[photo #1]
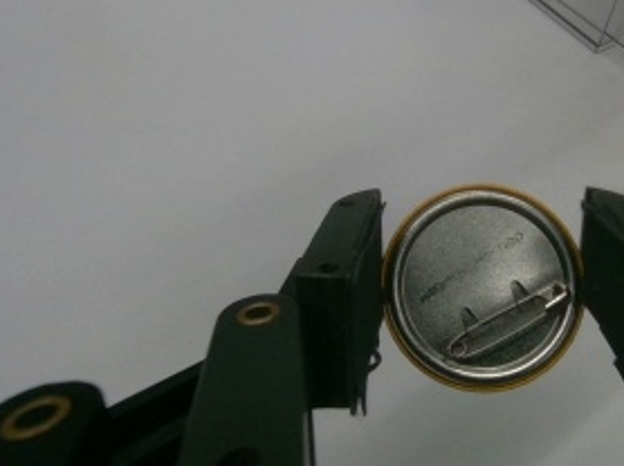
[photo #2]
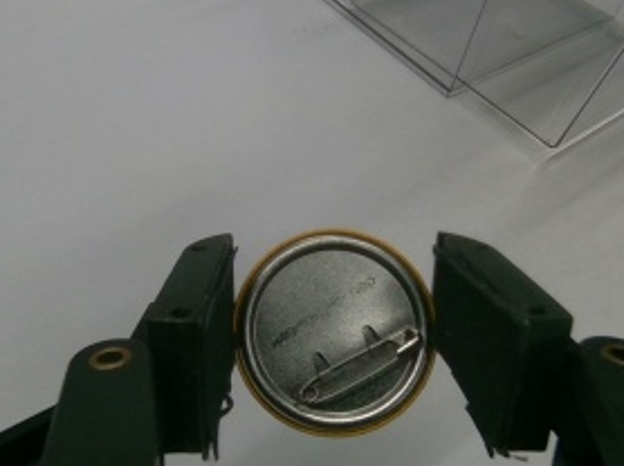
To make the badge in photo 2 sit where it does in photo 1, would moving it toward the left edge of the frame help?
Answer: no
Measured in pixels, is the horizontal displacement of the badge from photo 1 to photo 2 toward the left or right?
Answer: left
